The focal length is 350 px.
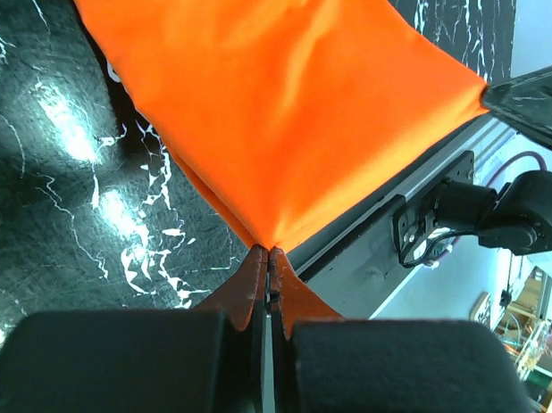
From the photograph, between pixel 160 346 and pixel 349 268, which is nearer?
pixel 160 346

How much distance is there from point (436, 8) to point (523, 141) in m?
0.417

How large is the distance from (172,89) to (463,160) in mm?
445

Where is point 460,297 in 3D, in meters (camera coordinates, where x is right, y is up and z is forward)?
(0.340, -0.168, 0.638)

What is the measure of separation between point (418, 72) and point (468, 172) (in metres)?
0.359

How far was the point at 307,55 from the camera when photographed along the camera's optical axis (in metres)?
0.200

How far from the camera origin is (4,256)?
17.4cm

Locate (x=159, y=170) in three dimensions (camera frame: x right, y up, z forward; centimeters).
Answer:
(-7.3, 2.2, 21.8)

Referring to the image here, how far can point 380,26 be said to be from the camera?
0.224 meters

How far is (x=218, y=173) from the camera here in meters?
0.157

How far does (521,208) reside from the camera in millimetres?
364

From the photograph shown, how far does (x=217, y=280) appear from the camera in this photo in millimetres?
267

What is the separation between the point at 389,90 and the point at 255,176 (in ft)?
0.334

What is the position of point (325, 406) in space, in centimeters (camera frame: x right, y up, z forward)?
(0.4, -1.7, 2.9)

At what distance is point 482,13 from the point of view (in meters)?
0.446

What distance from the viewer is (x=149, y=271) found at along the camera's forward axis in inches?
9.00

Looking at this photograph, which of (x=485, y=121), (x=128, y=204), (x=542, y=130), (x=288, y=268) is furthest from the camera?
(x=485, y=121)

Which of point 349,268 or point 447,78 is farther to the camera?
point 349,268

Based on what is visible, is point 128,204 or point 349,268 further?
point 349,268

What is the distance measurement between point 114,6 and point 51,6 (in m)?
0.028

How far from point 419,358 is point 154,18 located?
200 mm

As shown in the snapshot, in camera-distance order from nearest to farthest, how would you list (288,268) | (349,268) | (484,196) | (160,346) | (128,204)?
(160,346) → (288,268) → (128,204) → (349,268) → (484,196)

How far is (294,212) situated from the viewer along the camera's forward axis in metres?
0.151
